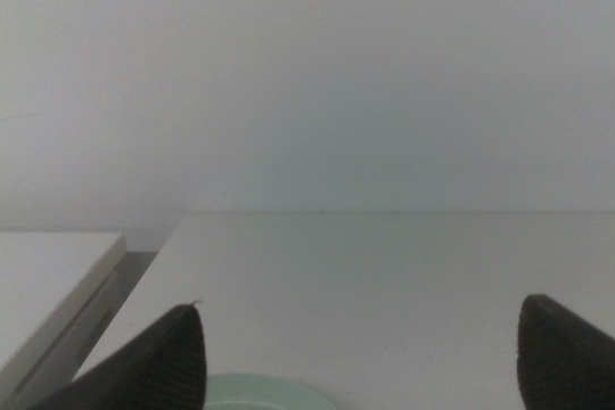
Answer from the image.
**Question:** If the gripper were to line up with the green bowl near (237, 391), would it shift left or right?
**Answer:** left

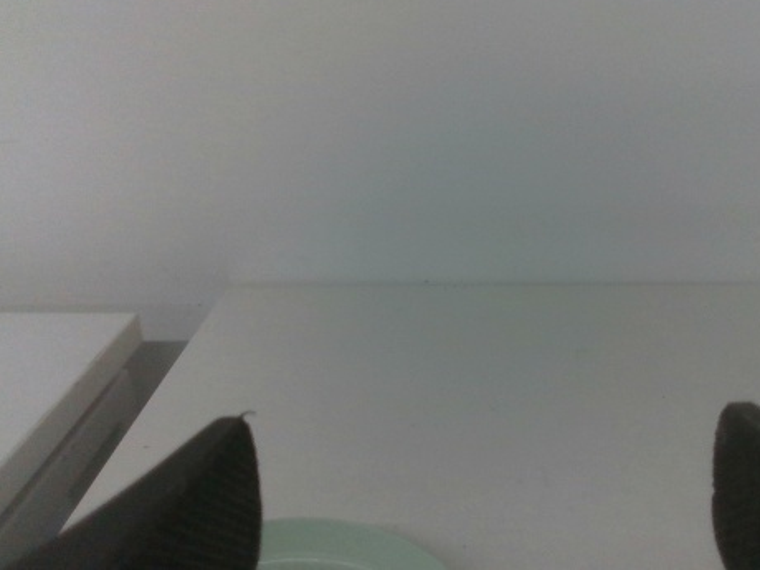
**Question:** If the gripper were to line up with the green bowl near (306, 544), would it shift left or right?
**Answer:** left

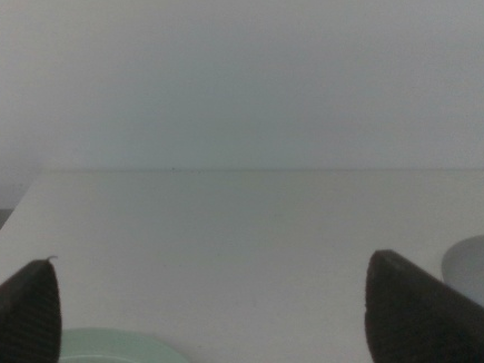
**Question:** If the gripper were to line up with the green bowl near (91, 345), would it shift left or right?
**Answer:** left

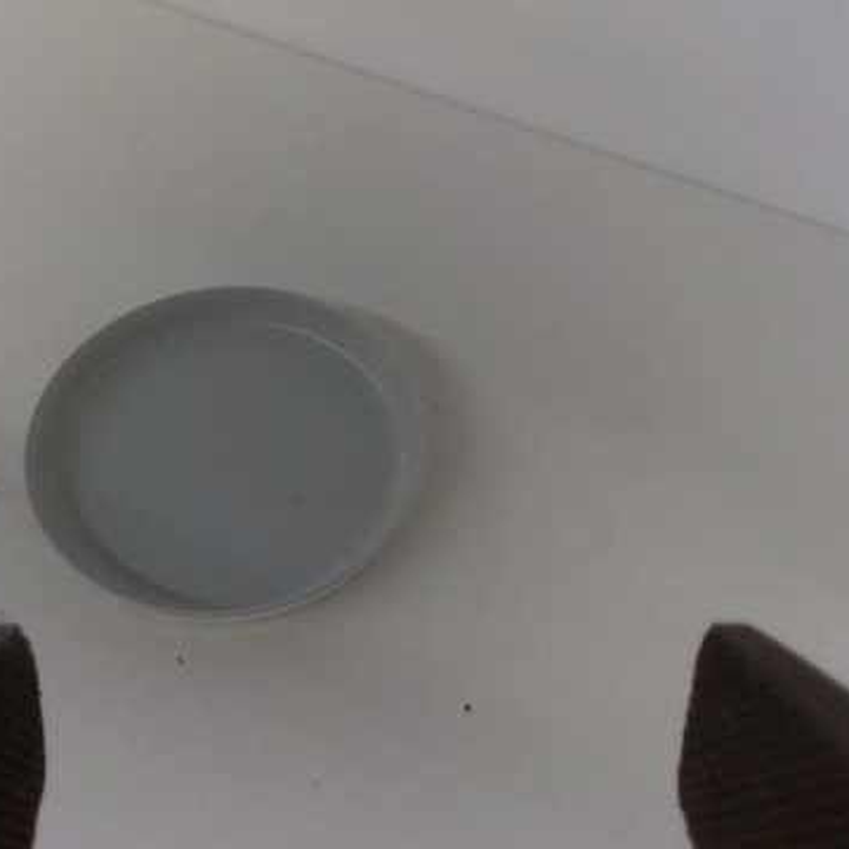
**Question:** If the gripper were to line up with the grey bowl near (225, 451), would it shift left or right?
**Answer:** left

